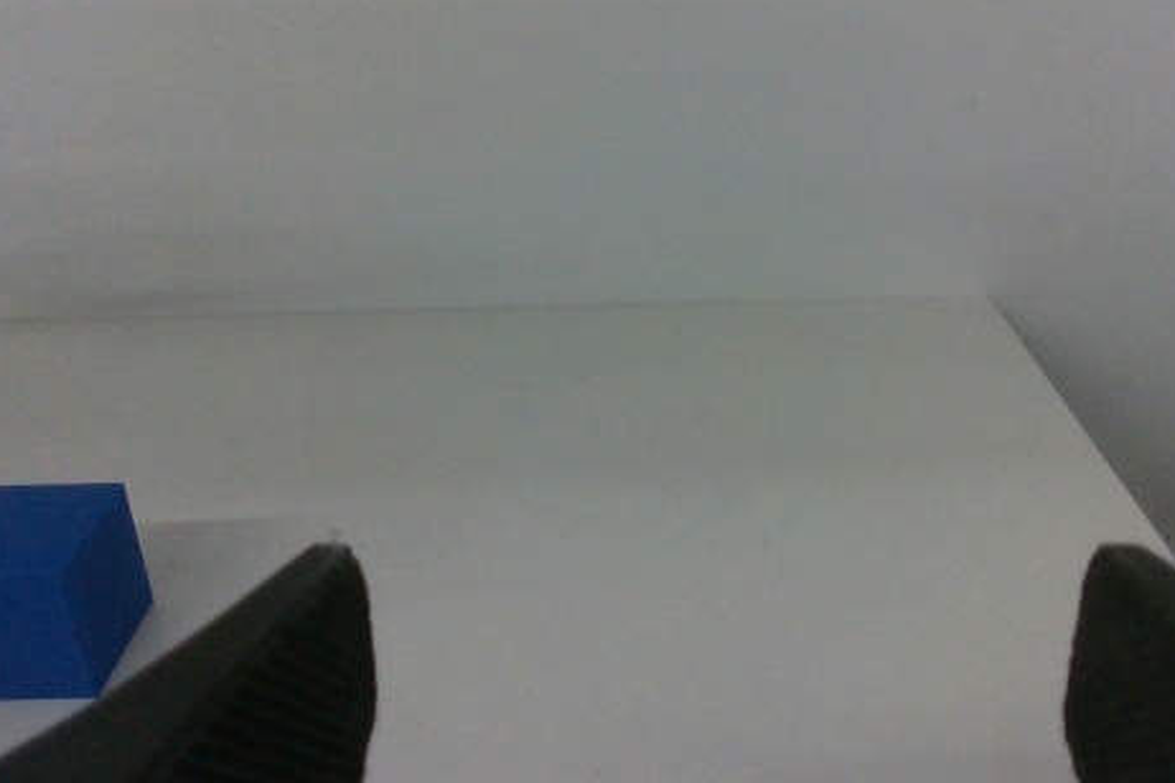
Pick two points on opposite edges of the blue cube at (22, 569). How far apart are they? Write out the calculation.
Actual size ~ 6.9 cm
Endpoints: (20, 488), (27, 698)
Size in pixels = sqrt((27 - 20)**2 + (698 - 488)**2) = 210 px
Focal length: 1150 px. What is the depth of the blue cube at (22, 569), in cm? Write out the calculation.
Depth = focal length * actual size / size in pixels = 1150 * 6.9 / 210 = 37.8 cm
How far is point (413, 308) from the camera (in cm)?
66.6
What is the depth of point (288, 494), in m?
0.485
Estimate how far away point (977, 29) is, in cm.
61.2
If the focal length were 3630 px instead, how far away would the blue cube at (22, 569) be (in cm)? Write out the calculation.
Depth = focal length * actual size / size in pixels = 3630 * 6.9 / 210 = 119.3 cm
